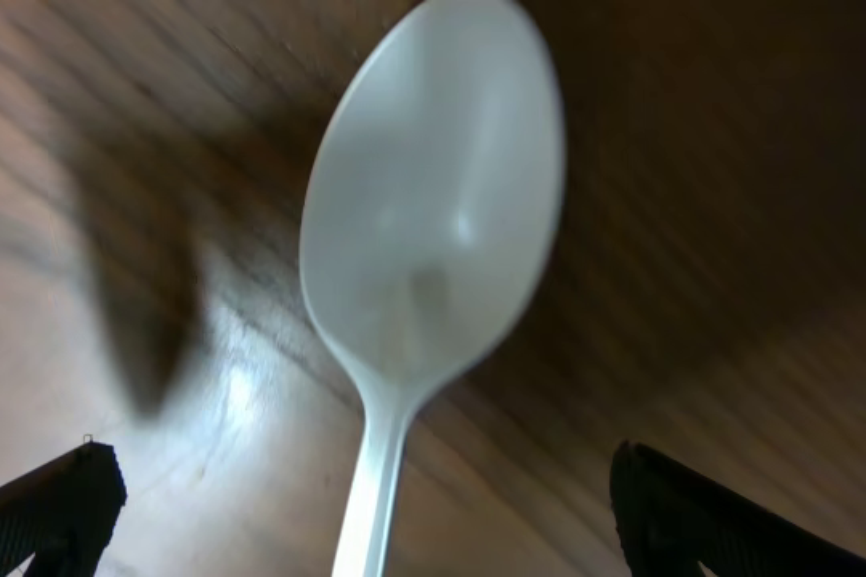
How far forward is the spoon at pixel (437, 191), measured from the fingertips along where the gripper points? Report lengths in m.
0.012 m
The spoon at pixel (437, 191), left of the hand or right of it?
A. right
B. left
A
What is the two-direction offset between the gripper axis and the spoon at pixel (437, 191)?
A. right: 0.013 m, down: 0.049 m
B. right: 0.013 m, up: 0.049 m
B
